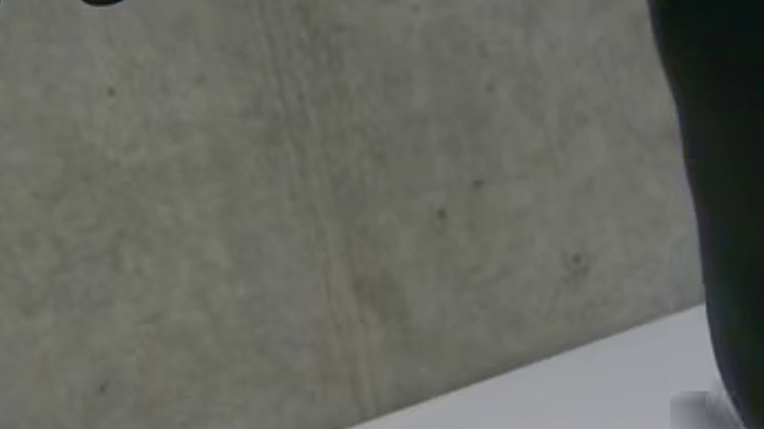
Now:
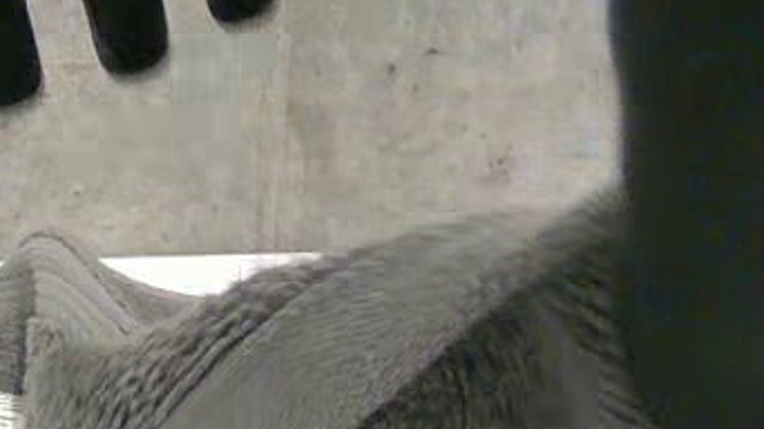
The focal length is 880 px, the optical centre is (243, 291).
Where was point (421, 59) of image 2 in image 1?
[468, 194]
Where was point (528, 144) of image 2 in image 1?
[600, 233]
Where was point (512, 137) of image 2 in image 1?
[582, 232]
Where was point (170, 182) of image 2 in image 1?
[264, 386]
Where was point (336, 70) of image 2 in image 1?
[388, 235]
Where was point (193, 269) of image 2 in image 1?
out of view
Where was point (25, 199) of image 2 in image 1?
out of view
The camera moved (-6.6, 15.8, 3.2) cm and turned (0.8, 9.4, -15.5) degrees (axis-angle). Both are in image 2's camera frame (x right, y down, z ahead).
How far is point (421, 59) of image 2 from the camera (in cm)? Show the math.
In image 1: (468, 194)
Lens distortion: small
Corrected for the turn = (468, 194) rotated by (-0.8, -9.4, 15.5) degrees = (336, 252)
Disparity in y = 252 - 59 = 193 px
Pixels from centre = 252 - 291 = -39 px
Depth = (focal length * move down - pixels from centre * move ahead) / disparity = (880 * 15.8 - (-39) * 3.2) / 193 = (13904 - (-124.8)) / 193 = 14028.8 / 193 = 72.7 cm
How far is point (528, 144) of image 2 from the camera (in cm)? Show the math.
In image 1: (600, 233)
Lens distortion: small
Corrected for the turn = (600, 233) rotated by (-0.8, -9.4, 15.5) degrees = (443, 322)
Disparity in y = 322 - 144 = 178 px
Pixels from centre = 322 - 291 = 31 px
Depth = (focal length * move down - pixels from centre * move ahead) / disparity = (880 * 15.8 - 31 * 3.2) / 178 = (13904 - 99.2) / 178 = 13804.8 / 178 = 77.6 cm
